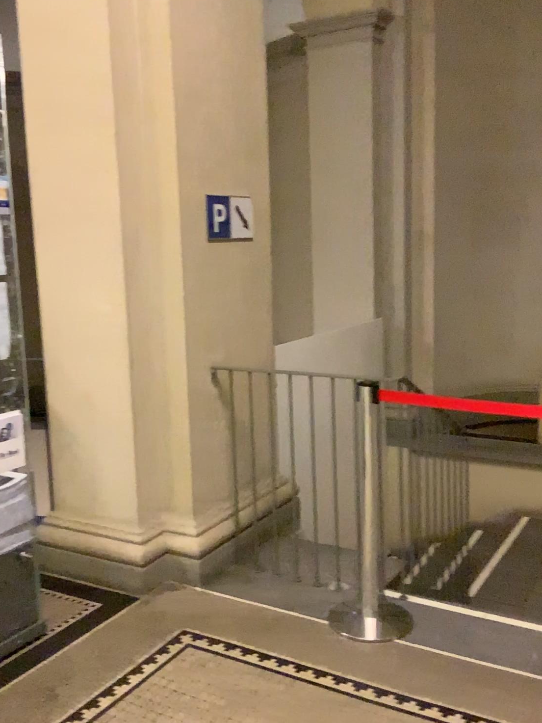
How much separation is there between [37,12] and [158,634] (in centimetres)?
276

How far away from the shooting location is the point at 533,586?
183 inches

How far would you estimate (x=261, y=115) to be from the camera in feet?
13.6

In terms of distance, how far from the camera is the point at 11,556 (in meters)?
3.13

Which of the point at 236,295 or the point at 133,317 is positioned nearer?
the point at 133,317

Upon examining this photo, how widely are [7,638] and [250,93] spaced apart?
2812 millimetres

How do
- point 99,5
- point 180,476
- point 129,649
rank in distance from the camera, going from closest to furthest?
point 129,649 → point 99,5 → point 180,476

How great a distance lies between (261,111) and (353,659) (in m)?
2.74

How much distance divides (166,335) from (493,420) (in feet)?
4.88

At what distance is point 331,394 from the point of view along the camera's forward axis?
3.43m

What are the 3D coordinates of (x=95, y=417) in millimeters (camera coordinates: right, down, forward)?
(-822, 262, 3662)

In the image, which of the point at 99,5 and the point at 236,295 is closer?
the point at 99,5

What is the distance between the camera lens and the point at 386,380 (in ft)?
11.1

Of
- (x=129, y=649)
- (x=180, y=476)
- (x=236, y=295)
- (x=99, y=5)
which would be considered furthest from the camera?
(x=236, y=295)

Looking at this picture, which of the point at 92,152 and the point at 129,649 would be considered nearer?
the point at 129,649

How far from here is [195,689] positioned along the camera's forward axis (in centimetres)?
280

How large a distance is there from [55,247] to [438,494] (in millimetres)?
2252

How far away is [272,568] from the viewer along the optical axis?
12.5 ft

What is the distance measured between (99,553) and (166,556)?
320mm

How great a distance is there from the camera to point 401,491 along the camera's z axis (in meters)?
3.58

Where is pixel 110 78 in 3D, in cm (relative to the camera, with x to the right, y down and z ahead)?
(-70, -123, 335)

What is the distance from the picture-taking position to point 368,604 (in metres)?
3.22

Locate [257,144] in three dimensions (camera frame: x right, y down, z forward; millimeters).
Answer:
(-68, -1143, 4092)
